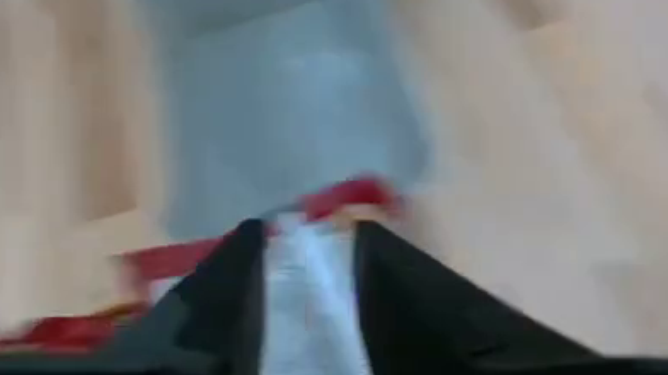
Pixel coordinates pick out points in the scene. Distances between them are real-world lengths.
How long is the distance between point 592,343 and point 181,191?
0.241m

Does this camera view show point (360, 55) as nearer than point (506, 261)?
No

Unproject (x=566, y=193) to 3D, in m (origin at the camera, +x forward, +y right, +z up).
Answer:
(0.330, 0.129, -0.002)

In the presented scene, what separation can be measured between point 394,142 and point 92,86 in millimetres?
226

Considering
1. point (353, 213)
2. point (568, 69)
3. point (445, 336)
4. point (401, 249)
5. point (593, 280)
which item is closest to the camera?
point (445, 336)

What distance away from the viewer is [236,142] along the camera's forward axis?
14.11 inches

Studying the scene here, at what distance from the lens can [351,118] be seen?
35.8cm

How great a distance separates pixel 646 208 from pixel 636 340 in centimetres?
7.1

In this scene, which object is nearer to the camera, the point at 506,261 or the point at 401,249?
the point at 401,249

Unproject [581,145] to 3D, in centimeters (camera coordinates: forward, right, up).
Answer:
(34.0, 14.2, 2.5)

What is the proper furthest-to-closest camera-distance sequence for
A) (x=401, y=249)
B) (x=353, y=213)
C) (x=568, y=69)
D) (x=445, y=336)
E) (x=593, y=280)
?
(x=568, y=69), (x=593, y=280), (x=353, y=213), (x=401, y=249), (x=445, y=336)

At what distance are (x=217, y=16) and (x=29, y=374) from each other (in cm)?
37.7

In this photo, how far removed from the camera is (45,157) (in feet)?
1.207

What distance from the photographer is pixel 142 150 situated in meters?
0.364

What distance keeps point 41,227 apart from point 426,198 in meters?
0.249

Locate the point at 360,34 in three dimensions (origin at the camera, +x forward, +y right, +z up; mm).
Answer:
(368, 17, 102)

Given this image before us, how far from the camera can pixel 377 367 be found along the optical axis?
0.305ft

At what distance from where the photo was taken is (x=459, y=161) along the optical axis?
344mm

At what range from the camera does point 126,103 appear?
0.381m

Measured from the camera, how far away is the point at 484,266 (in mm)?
317

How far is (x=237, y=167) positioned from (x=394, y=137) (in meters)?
0.101

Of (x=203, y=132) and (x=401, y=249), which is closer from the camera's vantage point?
(x=401, y=249)

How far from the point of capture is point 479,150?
0.345m
